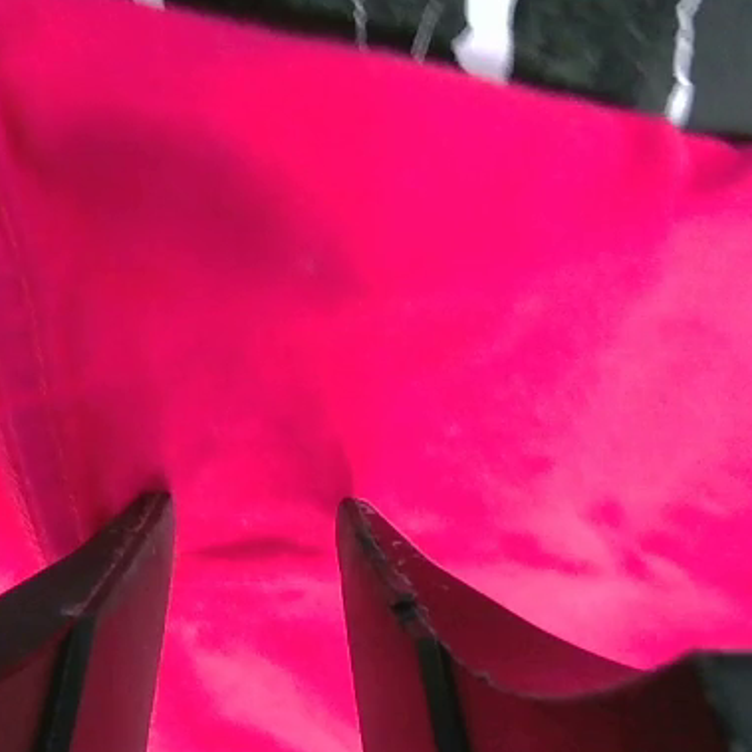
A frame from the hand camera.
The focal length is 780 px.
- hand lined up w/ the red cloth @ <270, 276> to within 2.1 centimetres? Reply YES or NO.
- NO
